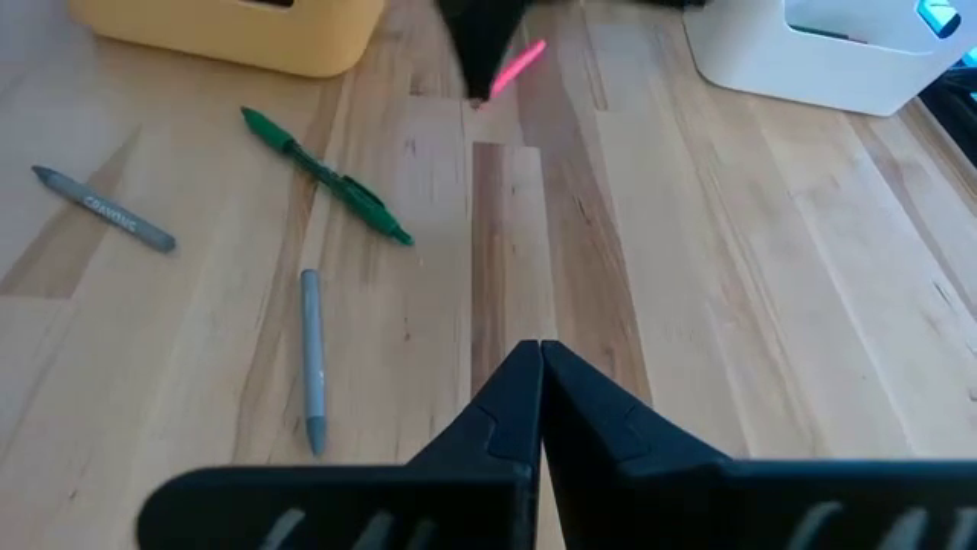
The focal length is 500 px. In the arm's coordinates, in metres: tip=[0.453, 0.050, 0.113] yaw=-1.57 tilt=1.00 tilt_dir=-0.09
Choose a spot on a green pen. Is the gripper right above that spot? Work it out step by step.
Green pen: at (364, 203)
Going straight down, the gripper lands at: (482, 489)
Offset right in the image ≈ -0.070 m
Offset up in the image ≈ 0.138 m
Image right, in the arm's axes = (cos(yaw), sin(yaw)) = (cos(-1.57), sin(-1.57)) = (0.001, -1.000)
Image up, in the arm's axes = (-sin(yaw), cos(yaw)) = (1.000, 0.001)
Move = offset right * image right + offset up * image up = -0.070 * (0.001, -1.000) + 0.138 * (1.000, 0.001) = (0.138, 0.070) m
Target = tip + move = (0.453, 0.050) + (0.138, 0.070) = (0.591, 0.120) m
Length of the move = sqrt(0.138^2 + 0.070^2) = 0.155 m
Lined up (within 0.02 m)? 0.155 >= 0.02, so no
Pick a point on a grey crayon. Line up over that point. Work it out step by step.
Grey crayon: at (80, 193)
Going straight down, the gripper lands at: (482, 489)
Offset right in the image ≈ -0.209 m
Offset up in the image ≈ 0.127 m
Image right, in the arm's axes = (cos(yaw), sin(yaw)) = (cos(-1.57), sin(-1.57)) = (0.001, -1.000)
Image up, in the arm's axes = (-sin(yaw), cos(yaw)) = (1.000, 0.001)
Move = offset right * image right + offset up * image up = -0.209 * (0.001, -1.000) + 0.127 * (1.000, 0.001) = (0.127, 0.209) m
Target = tip + move = (0.453, 0.050) + (0.127, 0.209) = (0.580, 0.259) m
Length of the move = sqrt(0.127^2 + 0.209^2) = 0.245 m
Lined up before moving (within 0.02 m)? 0.245 >= 0.02, so no
